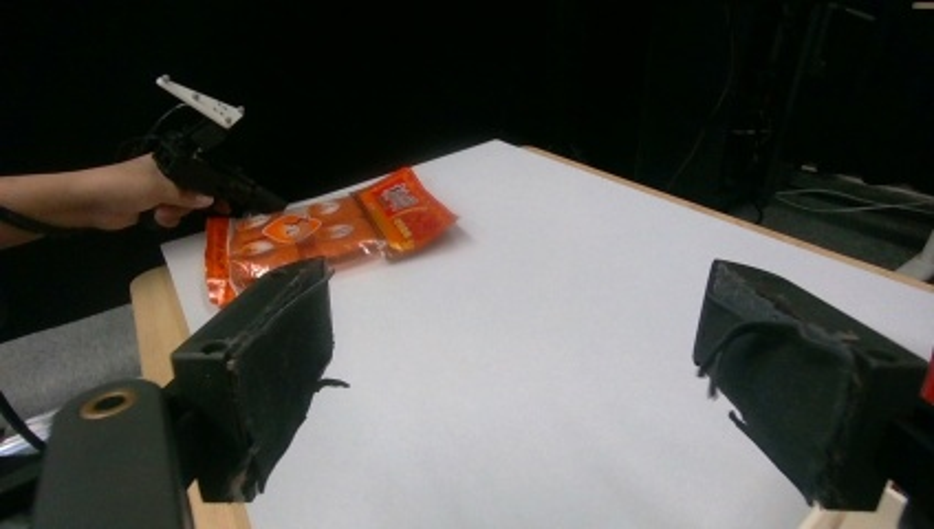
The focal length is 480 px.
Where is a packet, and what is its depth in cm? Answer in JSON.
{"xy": [384, 221], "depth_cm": 54.3}
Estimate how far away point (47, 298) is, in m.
1.270
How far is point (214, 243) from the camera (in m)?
0.506
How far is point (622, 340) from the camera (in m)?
0.366
